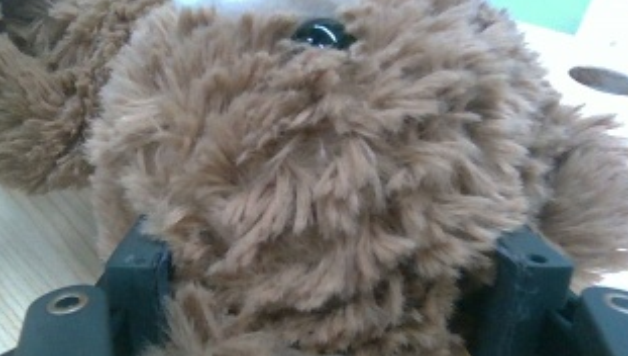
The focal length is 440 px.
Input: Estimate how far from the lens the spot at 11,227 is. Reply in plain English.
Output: Somewhere near 7 inches.
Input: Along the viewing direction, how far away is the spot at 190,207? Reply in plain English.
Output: It's 3 inches away.
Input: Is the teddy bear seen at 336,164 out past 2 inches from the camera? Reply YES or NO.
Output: YES
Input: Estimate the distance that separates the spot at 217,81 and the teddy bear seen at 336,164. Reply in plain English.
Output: Estimated: 1 inch.
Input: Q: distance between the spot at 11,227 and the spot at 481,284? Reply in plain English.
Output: It's about 7 inches.
